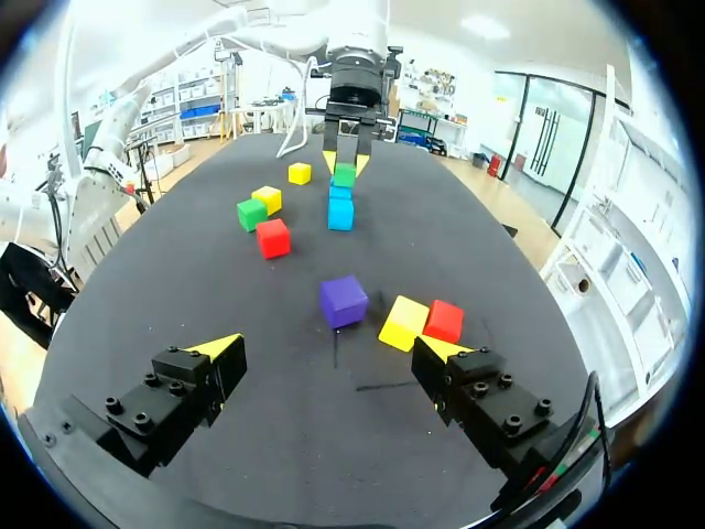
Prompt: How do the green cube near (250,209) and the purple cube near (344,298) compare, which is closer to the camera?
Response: The purple cube is the nearer one.

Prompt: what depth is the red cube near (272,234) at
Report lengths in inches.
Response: Somewhere near 9.3 in.

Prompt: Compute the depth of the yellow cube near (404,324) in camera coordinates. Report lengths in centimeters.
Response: Somewhere near 16.6 cm.

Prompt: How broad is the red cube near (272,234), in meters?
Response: 0.033 m

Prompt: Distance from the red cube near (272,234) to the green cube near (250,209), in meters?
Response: It's about 0.062 m.

